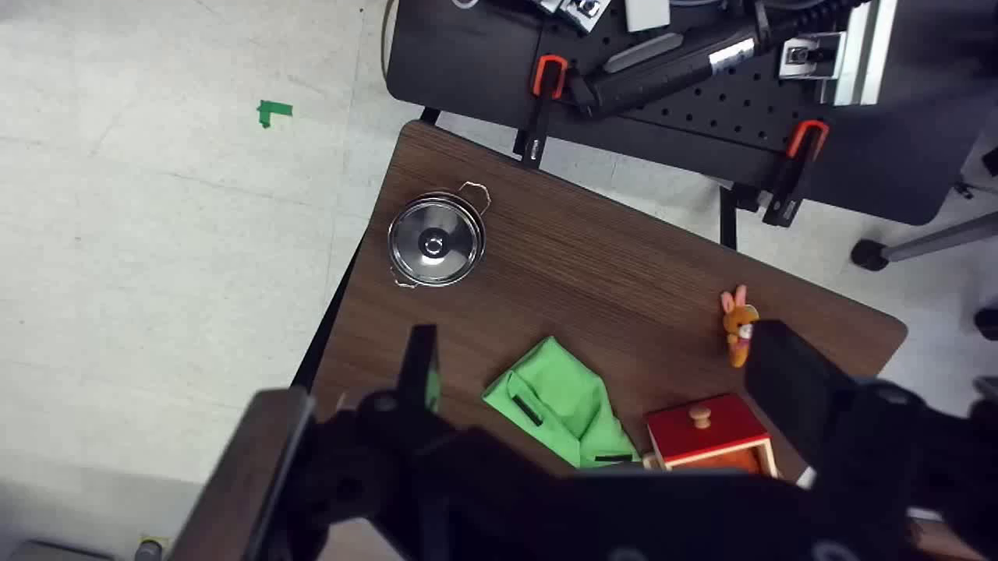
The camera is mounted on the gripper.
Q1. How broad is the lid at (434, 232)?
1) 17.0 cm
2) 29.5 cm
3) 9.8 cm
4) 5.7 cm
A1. 3)

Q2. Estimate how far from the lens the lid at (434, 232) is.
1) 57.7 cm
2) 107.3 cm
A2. 1)

